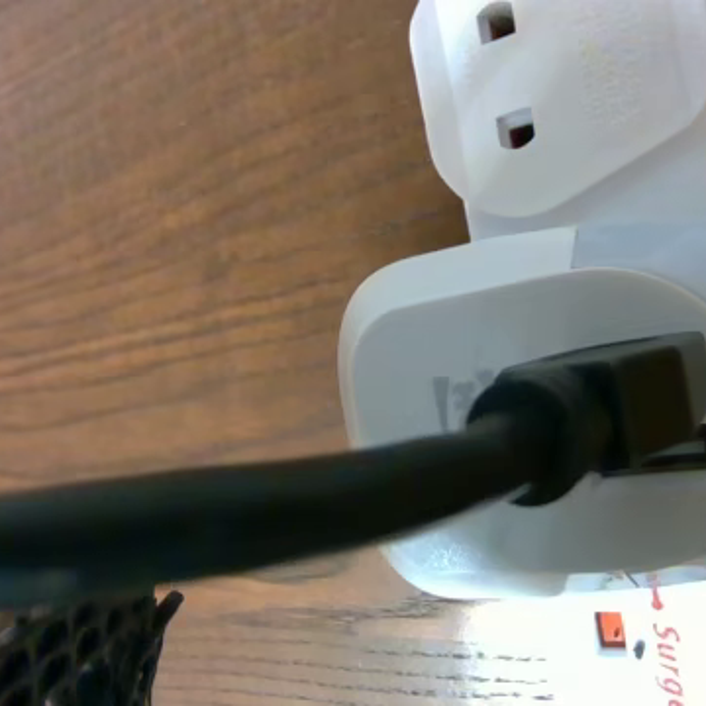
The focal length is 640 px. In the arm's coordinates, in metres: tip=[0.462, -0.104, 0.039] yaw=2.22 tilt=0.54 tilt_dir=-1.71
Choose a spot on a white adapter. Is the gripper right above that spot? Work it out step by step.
White adapter: pixel (499, 302)
Spot straight below the gripper: (445, 583)
Gap right in the picture ≈ 0.011 m
Gap up in the picture ≈ 0.042 m
Picture right, in the arm's axes = (cos(yaw), sin(yaw)) = (cos(2.22), sin(2.22)) = (-0.605, 0.797)
Picture up, in the arm's axes = (-sin(yaw), cos(yaw)) = (-0.797, -0.605)
Move = gap right · picture right + gap up · picture up = 0.011 · (-0.605, 0.797) + 0.042 · (-0.797, -0.605) = (-0.040, -0.017) m
Goal = tip + move = (0.462, -0.104) + (-0.040, -0.017) = (0.422, -0.121) m
Length of the move = √((-0.040)² + (-0.017)²) = 0.043 m
Lined up (within 0.02 m)? 0.043 ≥ 0.02, so no
